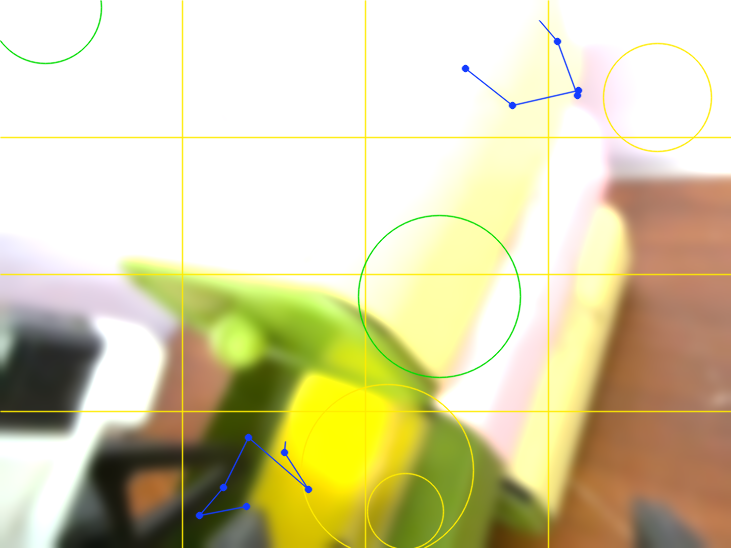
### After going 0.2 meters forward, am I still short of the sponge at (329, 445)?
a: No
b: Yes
a

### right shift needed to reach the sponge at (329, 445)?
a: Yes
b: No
b

